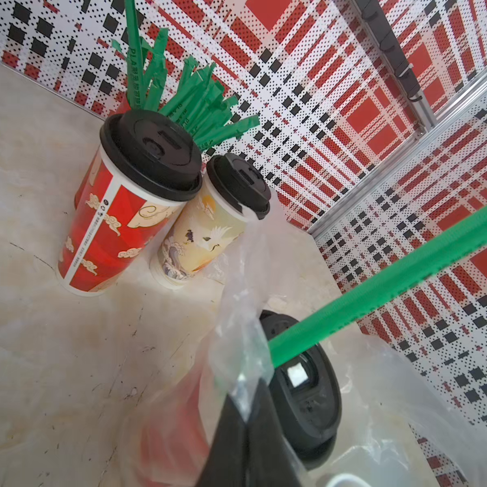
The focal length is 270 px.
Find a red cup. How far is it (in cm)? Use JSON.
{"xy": [142, 178], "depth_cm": 20.0}
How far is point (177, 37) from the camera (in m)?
0.507
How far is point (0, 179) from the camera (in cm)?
31.3
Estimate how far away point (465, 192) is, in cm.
69.4
